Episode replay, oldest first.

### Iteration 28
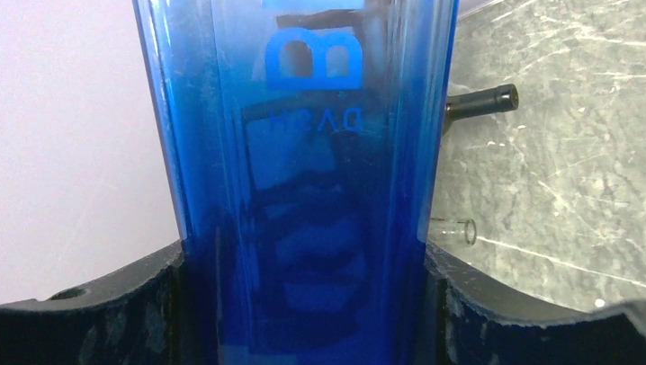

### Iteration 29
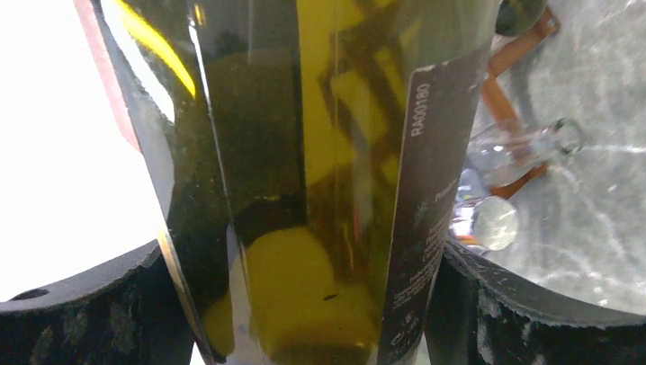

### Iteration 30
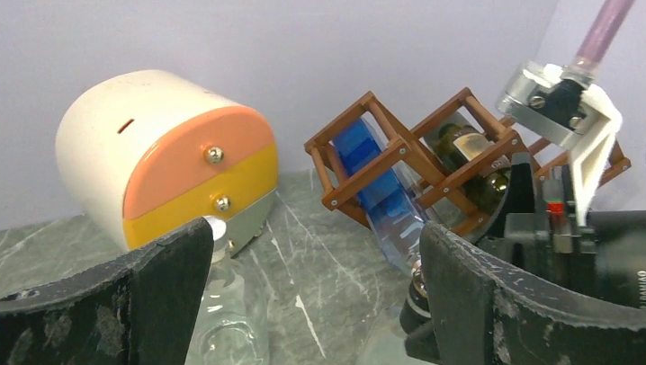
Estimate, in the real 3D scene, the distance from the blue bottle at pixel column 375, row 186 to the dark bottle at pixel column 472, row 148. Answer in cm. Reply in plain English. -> Roughly 16.2 centimeters.
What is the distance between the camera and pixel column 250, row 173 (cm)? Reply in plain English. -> About 52.5 centimeters from the camera.
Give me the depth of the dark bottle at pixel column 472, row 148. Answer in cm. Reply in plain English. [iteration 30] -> About 54.6 centimeters from the camera.
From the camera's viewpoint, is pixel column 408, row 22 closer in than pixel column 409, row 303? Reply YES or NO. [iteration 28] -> YES
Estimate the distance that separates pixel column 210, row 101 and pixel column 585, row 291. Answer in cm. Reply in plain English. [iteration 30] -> I get 41.3 centimeters.
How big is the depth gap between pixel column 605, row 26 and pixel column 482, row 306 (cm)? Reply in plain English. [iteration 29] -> Estimated 26.3 centimeters.
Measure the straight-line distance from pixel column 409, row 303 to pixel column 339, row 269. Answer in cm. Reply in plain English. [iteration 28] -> 2.3 centimeters
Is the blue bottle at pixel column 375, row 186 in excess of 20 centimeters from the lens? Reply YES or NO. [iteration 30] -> YES
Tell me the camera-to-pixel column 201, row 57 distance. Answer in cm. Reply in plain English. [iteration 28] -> Close to 7.3 centimeters.
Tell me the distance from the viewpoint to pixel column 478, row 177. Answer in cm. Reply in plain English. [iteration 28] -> 49.2 centimeters, roughly.
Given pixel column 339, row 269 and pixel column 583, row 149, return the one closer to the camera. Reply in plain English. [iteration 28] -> Pixel column 339, row 269, it seems.
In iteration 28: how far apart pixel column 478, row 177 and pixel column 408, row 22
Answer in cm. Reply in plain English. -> roughly 45.7 centimeters
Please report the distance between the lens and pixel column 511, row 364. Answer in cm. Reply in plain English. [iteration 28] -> Pixel column 511, row 364 sits about 5.5 centimeters away.
